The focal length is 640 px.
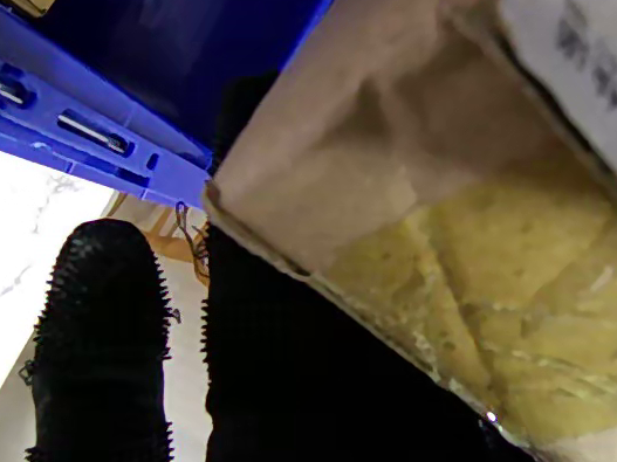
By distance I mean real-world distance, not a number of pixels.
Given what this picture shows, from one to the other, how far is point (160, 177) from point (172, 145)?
0.031 meters

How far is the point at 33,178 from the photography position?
40.8cm

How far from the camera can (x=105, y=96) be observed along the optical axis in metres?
0.184

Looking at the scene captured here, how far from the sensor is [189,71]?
307 mm

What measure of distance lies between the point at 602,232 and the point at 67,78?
134mm

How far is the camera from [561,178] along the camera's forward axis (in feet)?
0.215

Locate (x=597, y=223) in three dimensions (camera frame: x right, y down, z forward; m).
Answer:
(0.032, -0.001, 0.067)

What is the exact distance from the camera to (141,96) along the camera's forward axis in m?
0.307

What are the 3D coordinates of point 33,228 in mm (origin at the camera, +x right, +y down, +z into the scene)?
(-165, -2, 433)

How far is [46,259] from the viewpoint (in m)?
0.461

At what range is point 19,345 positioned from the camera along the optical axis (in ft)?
1.590

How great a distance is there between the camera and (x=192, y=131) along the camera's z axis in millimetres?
300

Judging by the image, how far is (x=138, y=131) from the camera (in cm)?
19.4

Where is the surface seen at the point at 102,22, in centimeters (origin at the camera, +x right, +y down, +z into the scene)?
(-9.3, -9.8, 31.8)
